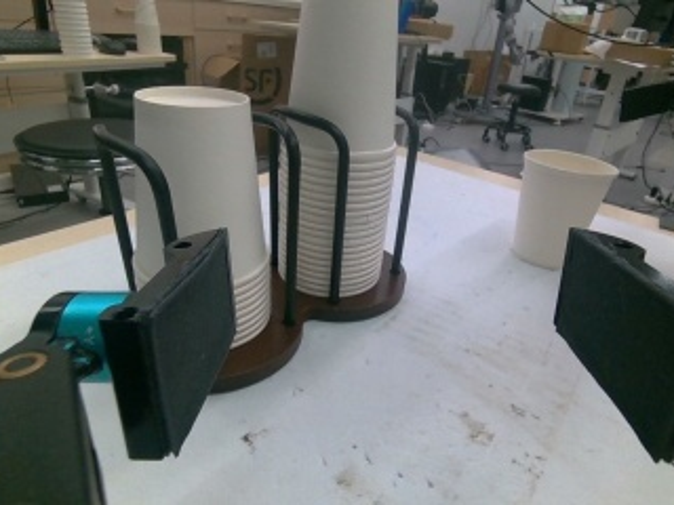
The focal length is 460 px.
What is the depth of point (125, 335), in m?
0.066
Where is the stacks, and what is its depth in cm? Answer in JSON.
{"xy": [199, 179], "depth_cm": 21.2}
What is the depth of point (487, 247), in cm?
43.3
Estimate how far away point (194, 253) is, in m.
0.087
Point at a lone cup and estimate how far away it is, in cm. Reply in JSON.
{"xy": [561, 207], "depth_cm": 37.4}
